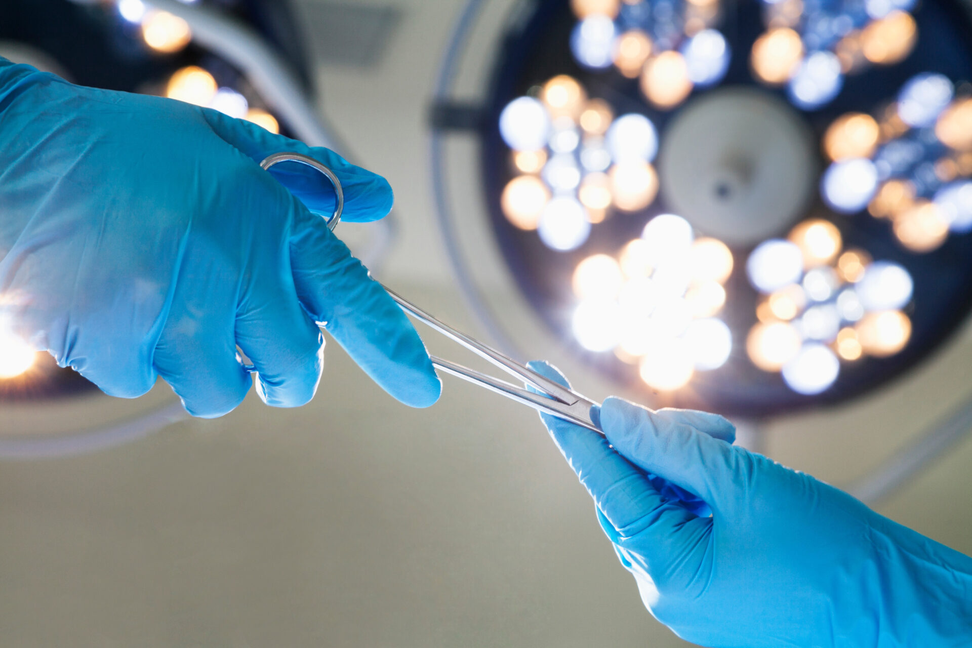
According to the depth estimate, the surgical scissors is 229 millimetres from the camera.
